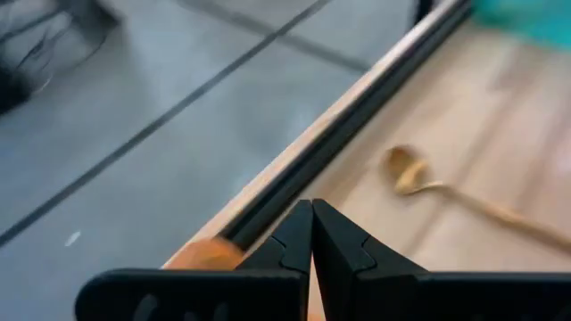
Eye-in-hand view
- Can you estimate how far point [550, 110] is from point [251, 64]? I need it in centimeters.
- Roughly 180 centimetres.
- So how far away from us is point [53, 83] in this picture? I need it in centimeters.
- Somewhere near 215 centimetres.
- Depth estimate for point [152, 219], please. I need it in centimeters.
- I'd say 132 centimetres.
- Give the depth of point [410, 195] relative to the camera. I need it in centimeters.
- Roughly 23 centimetres.
